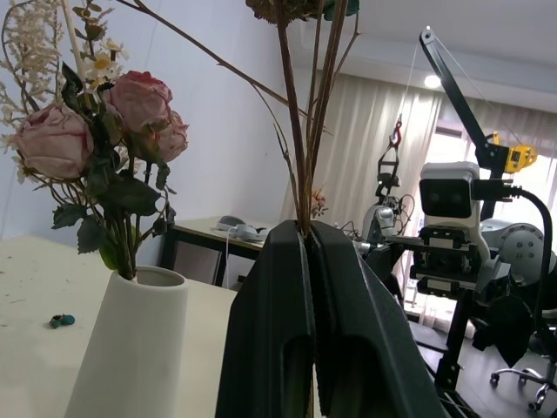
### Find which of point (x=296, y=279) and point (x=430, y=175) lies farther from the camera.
point (x=430, y=175)

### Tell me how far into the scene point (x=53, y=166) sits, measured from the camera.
198 mm

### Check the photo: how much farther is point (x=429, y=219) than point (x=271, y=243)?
217 mm

